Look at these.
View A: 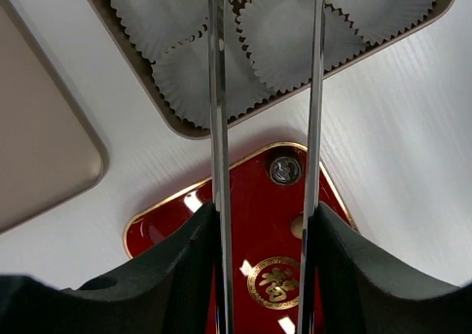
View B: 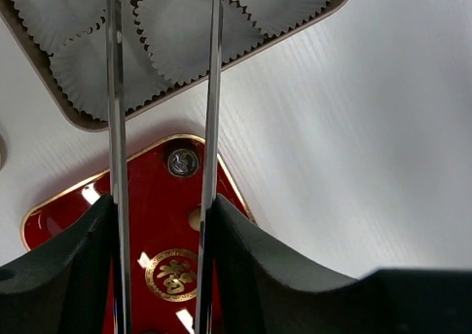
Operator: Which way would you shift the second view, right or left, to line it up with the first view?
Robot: right
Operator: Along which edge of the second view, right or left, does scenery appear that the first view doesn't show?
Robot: right
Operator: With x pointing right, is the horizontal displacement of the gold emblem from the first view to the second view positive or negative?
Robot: negative
